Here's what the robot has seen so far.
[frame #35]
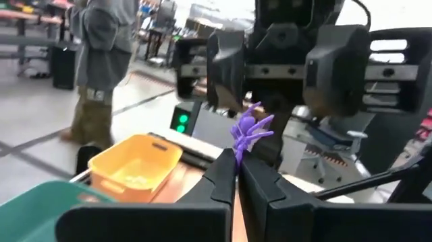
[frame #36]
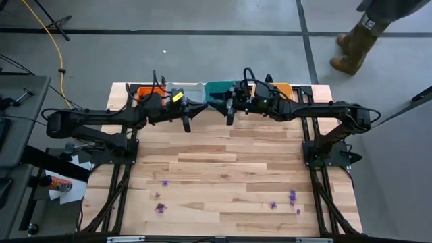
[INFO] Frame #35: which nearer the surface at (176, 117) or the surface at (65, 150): the surface at (65, 150)
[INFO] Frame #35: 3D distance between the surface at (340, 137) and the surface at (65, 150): 9 feet
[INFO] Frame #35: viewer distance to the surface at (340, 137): 8 feet
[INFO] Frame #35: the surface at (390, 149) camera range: 9 feet
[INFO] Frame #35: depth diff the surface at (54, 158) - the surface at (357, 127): -3 feet
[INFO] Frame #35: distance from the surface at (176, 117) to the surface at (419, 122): 9 feet
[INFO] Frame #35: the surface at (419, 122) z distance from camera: 8 feet
